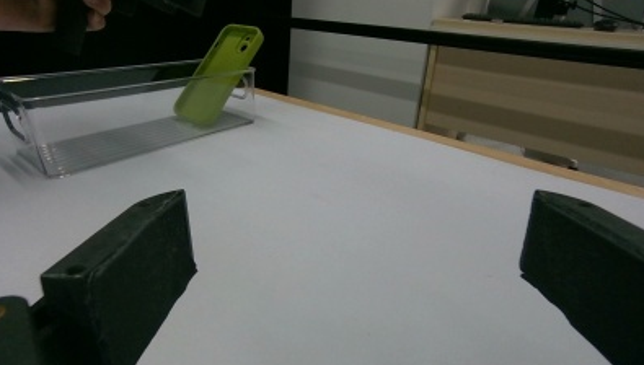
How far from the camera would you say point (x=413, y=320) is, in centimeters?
19.9 centimeters

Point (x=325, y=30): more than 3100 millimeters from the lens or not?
no

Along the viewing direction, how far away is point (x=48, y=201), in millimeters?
293 millimeters

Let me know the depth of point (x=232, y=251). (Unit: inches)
9.7 inches

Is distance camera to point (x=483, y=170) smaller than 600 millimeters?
yes

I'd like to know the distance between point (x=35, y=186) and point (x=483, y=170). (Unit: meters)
0.441 meters

